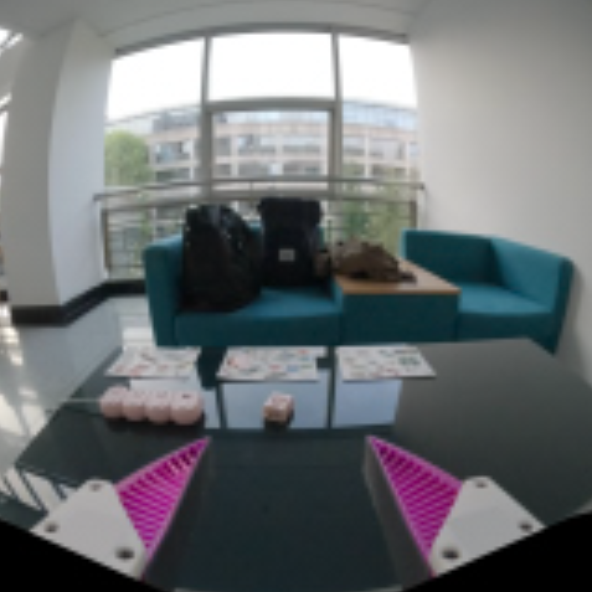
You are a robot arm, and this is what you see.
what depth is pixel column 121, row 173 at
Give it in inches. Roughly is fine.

About 115in from the camera.

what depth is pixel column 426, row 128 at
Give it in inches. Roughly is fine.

About 102in from the camera.

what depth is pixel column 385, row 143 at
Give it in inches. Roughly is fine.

About 114in from the camera.

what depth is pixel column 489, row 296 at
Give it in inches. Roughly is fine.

About 54in from the camera.

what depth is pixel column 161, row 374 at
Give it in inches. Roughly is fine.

About 26in from the camera.

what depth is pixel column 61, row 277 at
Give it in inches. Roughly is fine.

About 89in from the camera.

